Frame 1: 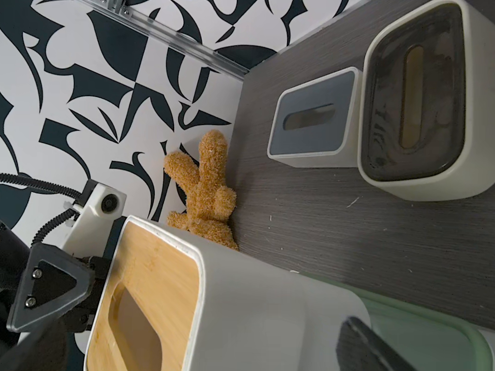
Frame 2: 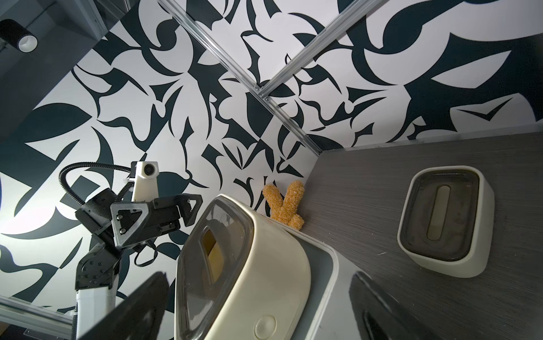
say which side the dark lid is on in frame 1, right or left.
Right
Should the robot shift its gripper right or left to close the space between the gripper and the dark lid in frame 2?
Right
